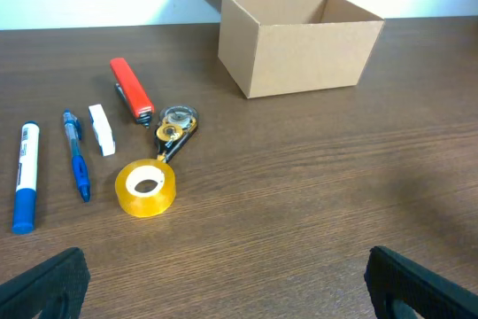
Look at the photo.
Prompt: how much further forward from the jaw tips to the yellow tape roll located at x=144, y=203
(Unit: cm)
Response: 13.7 cm

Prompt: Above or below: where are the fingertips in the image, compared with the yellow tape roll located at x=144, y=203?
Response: below

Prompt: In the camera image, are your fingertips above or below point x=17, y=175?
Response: below

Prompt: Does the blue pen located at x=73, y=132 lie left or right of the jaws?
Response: left

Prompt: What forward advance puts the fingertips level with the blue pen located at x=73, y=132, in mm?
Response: 223 mm

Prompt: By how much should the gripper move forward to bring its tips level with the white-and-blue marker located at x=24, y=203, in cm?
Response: 12.9 cm

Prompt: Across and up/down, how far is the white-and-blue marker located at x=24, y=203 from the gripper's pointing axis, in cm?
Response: left by 17.4 cm, down by 6.7 cm

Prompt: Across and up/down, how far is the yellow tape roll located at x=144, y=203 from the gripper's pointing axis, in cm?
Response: left by 7.4 cm, down by 7.1 cm

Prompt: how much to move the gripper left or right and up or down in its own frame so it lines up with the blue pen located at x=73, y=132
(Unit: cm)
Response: left by 17.1 cm, down by 3.8 cm

